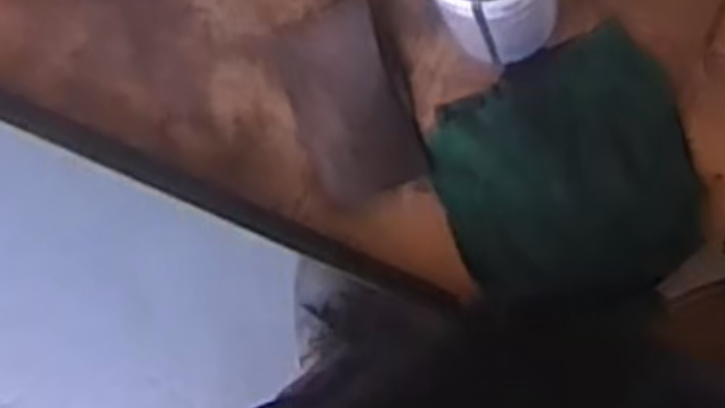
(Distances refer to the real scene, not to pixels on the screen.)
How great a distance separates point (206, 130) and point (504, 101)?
0.608ft

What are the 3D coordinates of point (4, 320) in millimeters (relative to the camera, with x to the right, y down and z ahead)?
(-482, 157, 1714)

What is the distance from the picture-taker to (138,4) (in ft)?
2.573

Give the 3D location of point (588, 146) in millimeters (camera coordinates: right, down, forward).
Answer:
(131, -33, 723)

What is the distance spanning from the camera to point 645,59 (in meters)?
0.733

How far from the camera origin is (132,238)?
169.3cm

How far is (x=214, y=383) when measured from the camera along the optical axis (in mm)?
1614

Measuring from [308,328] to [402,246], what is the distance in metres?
0.804

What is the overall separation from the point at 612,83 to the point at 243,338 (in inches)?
38.45

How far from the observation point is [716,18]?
0.723 meters

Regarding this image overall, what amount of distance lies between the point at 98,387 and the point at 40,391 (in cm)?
8.6

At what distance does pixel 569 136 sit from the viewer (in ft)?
2.385

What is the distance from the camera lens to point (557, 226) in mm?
729

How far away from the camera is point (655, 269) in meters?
0.713

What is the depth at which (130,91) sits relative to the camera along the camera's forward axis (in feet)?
2.583

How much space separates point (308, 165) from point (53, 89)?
0.562 ft

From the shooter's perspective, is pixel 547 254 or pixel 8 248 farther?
pixel 8 248

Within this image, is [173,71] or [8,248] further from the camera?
[8,248]

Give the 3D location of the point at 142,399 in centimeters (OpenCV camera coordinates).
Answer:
(-28.3, 25.1, 163.3)

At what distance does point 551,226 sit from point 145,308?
1029mm
